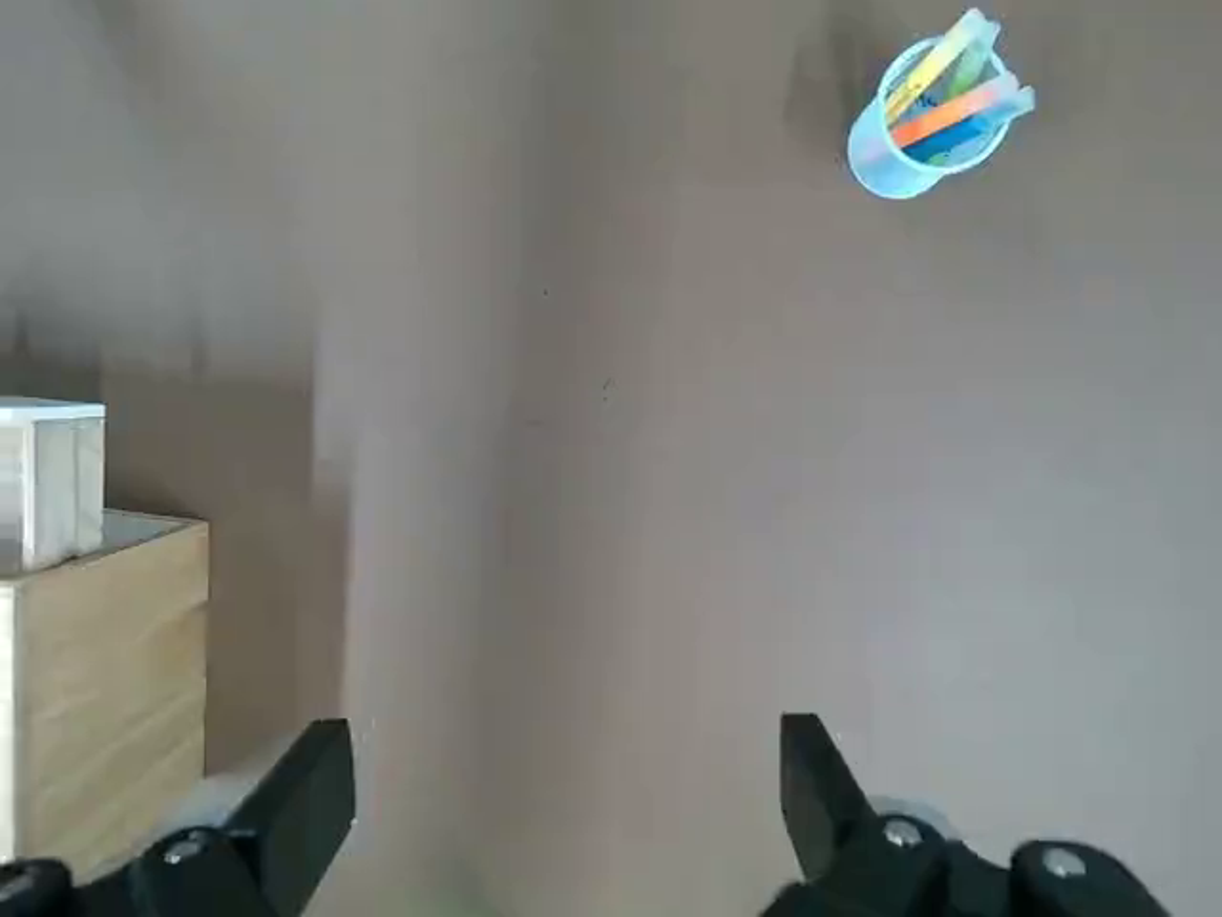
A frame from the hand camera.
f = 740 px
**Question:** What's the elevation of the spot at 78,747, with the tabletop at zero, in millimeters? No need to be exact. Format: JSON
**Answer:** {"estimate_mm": 158}

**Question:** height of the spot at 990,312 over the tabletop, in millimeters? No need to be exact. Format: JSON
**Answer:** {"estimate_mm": 0}

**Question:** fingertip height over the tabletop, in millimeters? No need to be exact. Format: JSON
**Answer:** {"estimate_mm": 488}

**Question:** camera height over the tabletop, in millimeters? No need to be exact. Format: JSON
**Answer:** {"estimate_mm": 634}

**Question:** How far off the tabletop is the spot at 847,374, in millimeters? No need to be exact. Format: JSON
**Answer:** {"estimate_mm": 0}

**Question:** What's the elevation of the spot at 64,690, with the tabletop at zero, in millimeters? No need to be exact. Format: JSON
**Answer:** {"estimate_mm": 171}

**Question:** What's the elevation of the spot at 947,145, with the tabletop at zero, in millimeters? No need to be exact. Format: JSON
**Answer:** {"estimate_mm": 61}

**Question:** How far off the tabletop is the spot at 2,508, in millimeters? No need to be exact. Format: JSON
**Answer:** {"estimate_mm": 170}

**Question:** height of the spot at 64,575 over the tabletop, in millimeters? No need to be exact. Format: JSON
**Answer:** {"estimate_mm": 168}

